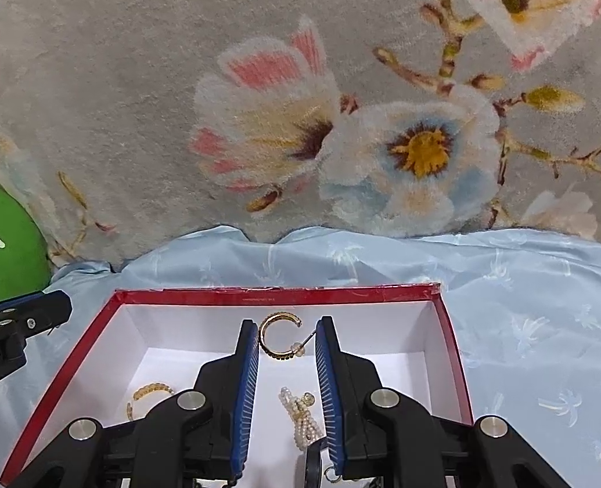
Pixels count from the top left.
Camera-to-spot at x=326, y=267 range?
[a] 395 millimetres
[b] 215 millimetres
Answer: [a] 395 millimetres
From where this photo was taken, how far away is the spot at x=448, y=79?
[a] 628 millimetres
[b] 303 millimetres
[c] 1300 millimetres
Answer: [b] 303 millimetres
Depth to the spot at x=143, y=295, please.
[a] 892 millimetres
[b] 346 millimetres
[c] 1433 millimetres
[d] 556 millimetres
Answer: [b] 346 millimetres
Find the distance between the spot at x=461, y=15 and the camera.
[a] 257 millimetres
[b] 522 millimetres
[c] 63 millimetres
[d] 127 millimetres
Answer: [a] 257 millimetres
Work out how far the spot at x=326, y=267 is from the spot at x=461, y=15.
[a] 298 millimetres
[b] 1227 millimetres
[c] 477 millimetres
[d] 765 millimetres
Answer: [a] 298 millimetres
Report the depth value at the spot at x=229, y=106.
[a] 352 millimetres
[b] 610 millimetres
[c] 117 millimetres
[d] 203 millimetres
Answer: [a] 352 millimetres
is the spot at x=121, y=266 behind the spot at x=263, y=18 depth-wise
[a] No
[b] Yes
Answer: [b] Yes
